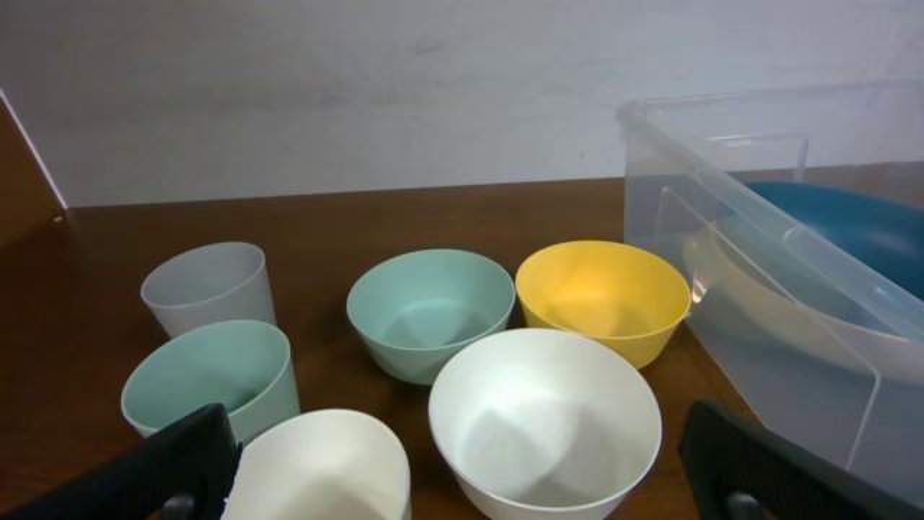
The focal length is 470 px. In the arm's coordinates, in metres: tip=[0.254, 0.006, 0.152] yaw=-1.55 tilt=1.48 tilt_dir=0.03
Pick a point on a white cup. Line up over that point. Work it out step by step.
White cup: pixel (223, 269)
Spot straight below the gripper: below the picture
Offset right in the picture ≈ -0.181 m
Offset up in the picture ≈ 0.223 m
Picture right, in the arm's axes = (cos(yaw), sin(yaw)) = (cos(-1.55), sin(-1.55)) = (0.021, -1.000)
Picture up, in the arm's axes = (-sin(yaw), cos(yaw)) = (1.000, 0.021)
Move = offset right · picture right + offset up · picture up = -0.181 · (0.021, -1.000) + 0.223 · (1.000, 0.021) = (0.219, 0.186) m
Goal = tip + move = (0.254, 0.006) + (0.219, 0.186) = (0.473, 0.192) m
Length of the move = √(0.219² + 0.186²) = 0.287 m
Lined up to begin with (within 0.02 m)? 0.287 ≥ 0.02, so no
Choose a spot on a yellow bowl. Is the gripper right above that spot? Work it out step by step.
Yellow bowl: pixel (601, 291)
Spot straight below the gripper: below the picture
Offset right in the picture ≈ 0.105 m
Offset up in the picture ≈ 0.258 m
Picture right, in the arm's axes = (cos(yaw), sin(yaw)) = (cos(-1.55), sin(-1.55)) = (0.021, -1.000)
Picture up, in the arm's axes = (-sin(yaw), cos(yaw)) = (1.000, 0.021)
Move = offset right · picture right + offset up · picture up = 0.105 · (0.021, -1.000) + 0.258 · (1.000, 0.021) = (0.260, -0.100) m
Goal = tip + move = (0.254, 0.006) + (0.260, -0.100) = (0.514, -0.094) m
Length of the move = √(0.260² + (-0.100)²) = 0.279 m
Lined up (within 0.02 m)? 0.279 ≥ 0.02, so no
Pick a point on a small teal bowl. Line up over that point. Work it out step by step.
Small teal bowl: pixel (430, 301)
Spot straight below the gripper: below the picture
Offset right in the picture ≈ -0.037 m
Offset up in the picture ≈ 0.255 m
Picture right, in the arm's axes = (cos(yaw), sin(yaw)) = (cos(-1.55), sin(-1.55)) = (0.021, -1.000)
Picture up, in the arm's axes = (-sin(yaw), cos(yaw)) = (1.000, 0.021)
Move = offset right · picture right + offset up · picture up = -0.037 · (0.021, -1.000) + 0.255 · (1.000, 0.021) = (0.254, 0.042) m
Goal = tip + move = (0.254, 0.006) + (0.254, 0.042) = (0.508, 0.048) m
Length of the move = √(0.254² + 0.042²) = 0.257 m
Lined up to begin with (within 0.02 m)? 0.257 ≥ 0.02, so no
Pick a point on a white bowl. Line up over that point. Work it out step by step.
White bowl: pixel (546, 416)
Spot straight below the gripper: below the picture
Offset right in the picture ≈ 0.042 m
Offset up in the picture ≈ 0.129 m
Picture right, in the arm's axes = (cos(yaw), sin(yaw)) = (cos(-1.55), sin(-1.55)) = (0.021, -1.000)
Picture up, in the arm's axes = (-sin(yaw), cos(yaw)) = (1.000, 0.021)
Move = offset right · picture right + offset up · picture up = 0.042 · (0.021, -1.000) + 0.129 · (1.000, 0.021) = (0.130, -0.039) m
Goal = tip + move = (0.254, 0.006) + (0.130, -0.039) = (0.384, -0.033) m
Length of the move = √(0.130² + (-0.039)²) = 0.136 m
Lined up to begin with (within 0.02 m)? 0.136 ≥ 0.02, so no
